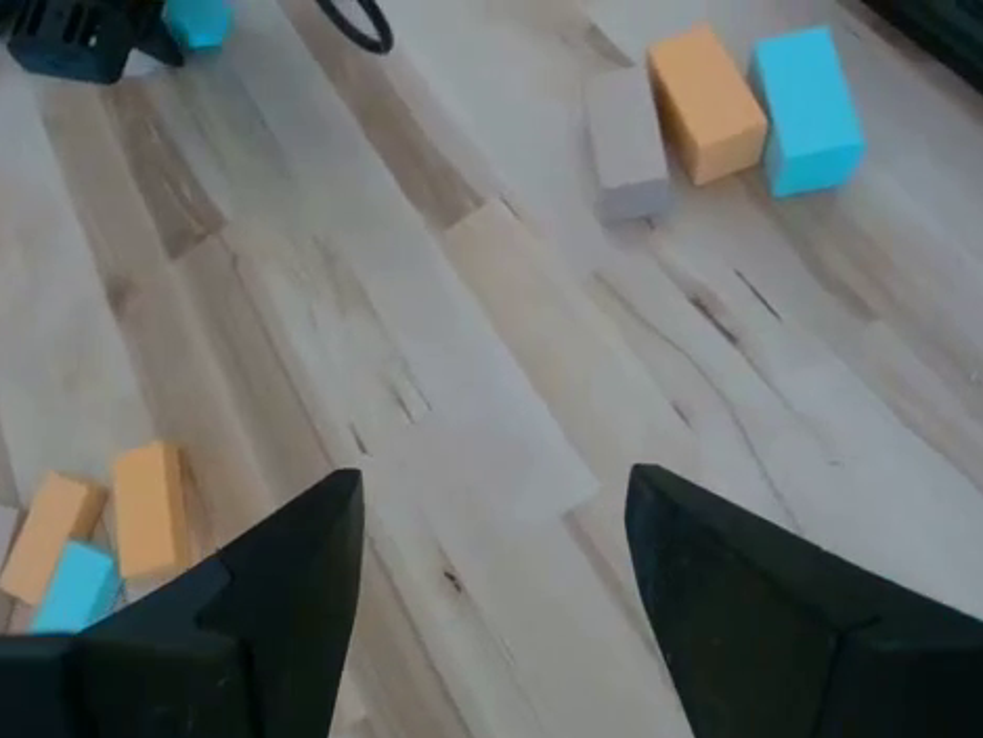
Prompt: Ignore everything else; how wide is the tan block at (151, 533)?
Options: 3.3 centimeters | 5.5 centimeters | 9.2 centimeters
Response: 3.3 centimeters

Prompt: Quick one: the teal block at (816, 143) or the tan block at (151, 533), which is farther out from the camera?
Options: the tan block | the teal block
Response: the tan block

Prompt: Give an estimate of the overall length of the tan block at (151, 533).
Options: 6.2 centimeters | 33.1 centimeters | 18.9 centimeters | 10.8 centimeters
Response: 6.2 centimeters

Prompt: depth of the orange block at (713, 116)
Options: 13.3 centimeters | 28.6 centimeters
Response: 28.6 centimeters

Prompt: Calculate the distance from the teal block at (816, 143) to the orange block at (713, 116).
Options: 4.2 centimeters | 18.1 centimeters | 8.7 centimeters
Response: 4.2 centimeters

